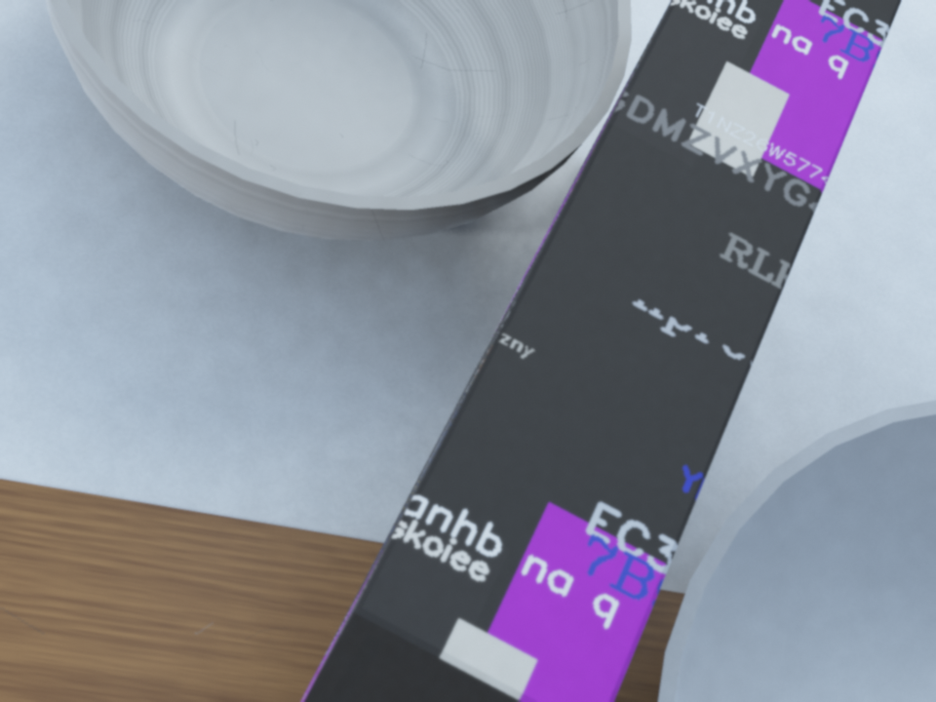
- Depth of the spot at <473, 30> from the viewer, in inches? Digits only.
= 17.5
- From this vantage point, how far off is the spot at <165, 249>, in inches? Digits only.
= 15.8
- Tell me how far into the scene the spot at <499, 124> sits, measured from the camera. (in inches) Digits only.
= 16.9
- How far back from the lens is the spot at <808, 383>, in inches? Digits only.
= 17.0
